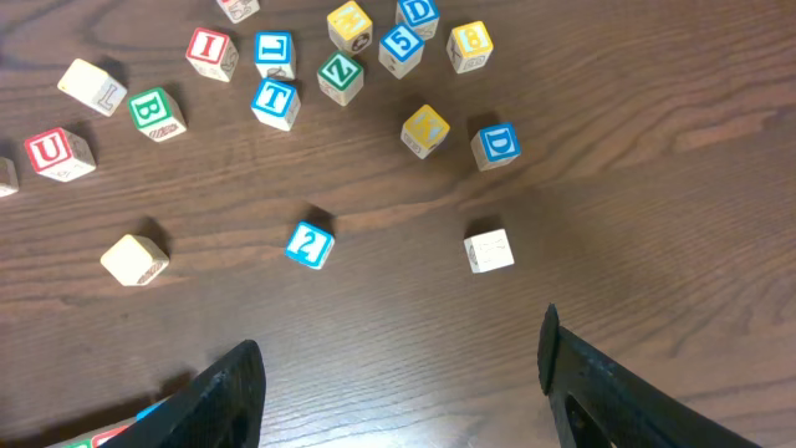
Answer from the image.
Q: Width of the yellow-faced cube @ [424, 132] please.
A: Around 1.5 inches
Q: What's the camera's distance to the yellow-faced cube @ [424, 132]?
A: Around 13.6 inches
